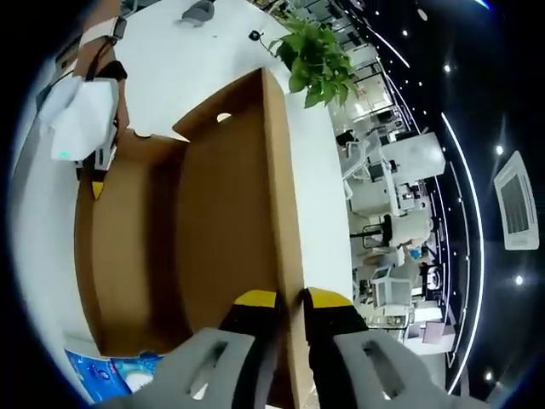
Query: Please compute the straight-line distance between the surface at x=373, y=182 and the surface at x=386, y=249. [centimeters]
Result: 116.5 cm
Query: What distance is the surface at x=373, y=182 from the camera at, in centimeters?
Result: 283.5 cm
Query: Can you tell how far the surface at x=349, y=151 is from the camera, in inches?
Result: 93.1 in
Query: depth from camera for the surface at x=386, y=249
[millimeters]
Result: 2338 mm
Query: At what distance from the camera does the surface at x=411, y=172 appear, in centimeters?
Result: 401.0 cm
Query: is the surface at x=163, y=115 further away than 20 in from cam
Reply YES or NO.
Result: NO
